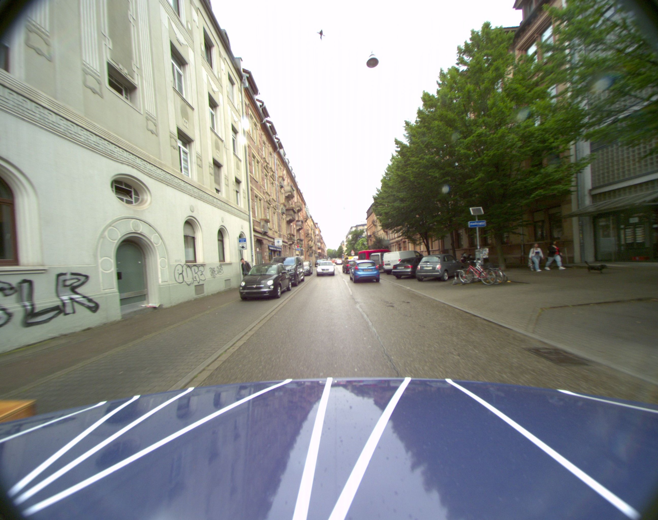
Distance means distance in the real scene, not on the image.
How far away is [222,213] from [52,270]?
345 inches

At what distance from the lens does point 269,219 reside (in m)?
24.3

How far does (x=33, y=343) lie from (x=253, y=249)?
44.5 ft

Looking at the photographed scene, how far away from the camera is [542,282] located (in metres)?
9.80

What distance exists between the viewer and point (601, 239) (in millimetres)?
12552

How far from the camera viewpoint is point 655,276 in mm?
8466

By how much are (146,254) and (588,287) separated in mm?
15555

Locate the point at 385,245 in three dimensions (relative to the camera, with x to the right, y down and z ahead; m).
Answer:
(12.63, -3.82, 53.20)

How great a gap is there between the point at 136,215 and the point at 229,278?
21.9ft

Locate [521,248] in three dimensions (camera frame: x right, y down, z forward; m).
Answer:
(13.84, -1.02, 16.72)

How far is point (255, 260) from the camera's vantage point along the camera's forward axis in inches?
715

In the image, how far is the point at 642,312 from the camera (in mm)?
5405

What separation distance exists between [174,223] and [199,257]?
2.18 metres

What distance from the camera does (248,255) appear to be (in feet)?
56.1

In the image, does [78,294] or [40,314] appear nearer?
[40,314]

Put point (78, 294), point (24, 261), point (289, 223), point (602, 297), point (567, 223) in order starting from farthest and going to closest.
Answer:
point (289, 223), point (567, 223), point (602, 297), point (78, 294), point (24, 261)

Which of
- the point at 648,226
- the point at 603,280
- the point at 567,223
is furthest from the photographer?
the point at 567,223

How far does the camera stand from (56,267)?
5.22 meters

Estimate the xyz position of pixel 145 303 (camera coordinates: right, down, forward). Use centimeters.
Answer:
(-633, 139, 792)

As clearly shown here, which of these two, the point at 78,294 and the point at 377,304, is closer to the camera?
the point at 78,294

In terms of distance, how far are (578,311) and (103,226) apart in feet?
41.5

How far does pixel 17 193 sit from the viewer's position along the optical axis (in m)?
4.70

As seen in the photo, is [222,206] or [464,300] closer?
[464,300]
